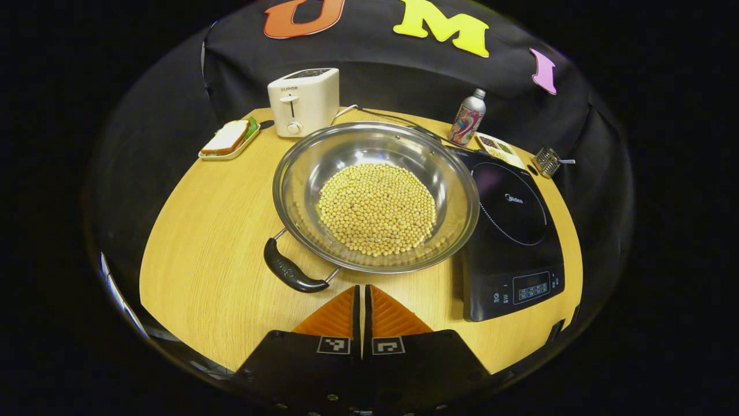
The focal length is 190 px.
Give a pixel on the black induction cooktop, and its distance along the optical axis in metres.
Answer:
(511, 237), 0.224 metres

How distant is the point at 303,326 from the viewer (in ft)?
0.26

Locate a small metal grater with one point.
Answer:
[547,160]

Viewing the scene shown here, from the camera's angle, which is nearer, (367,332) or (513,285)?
(367,332)

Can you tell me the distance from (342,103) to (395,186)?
0.50 m

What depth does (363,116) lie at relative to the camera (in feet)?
1.56

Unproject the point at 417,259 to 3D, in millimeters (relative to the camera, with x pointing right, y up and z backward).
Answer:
(51, -57, -184)

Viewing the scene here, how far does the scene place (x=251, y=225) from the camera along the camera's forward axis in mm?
240

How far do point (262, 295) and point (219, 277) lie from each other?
0.08 metres

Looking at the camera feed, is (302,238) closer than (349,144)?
Yes

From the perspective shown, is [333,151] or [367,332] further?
[333,151]

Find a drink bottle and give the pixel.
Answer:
(467, 117)

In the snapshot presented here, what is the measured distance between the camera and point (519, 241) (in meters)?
0.22

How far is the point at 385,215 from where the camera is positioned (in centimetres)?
25.3

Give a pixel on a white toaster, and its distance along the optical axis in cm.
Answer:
[304,100], 28.6 cm

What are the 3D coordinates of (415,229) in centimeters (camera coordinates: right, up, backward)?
(6.5, -2.7, -24.3)

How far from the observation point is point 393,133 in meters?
0.28

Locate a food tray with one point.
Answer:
(498, 147)

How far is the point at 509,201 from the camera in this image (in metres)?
0.27

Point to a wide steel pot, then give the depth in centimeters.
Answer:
(456, 190), 24.1 centimeters

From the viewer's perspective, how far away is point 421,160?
0.942ft

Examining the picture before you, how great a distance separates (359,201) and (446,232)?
0.13m

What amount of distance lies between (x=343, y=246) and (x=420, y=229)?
0.11 meters
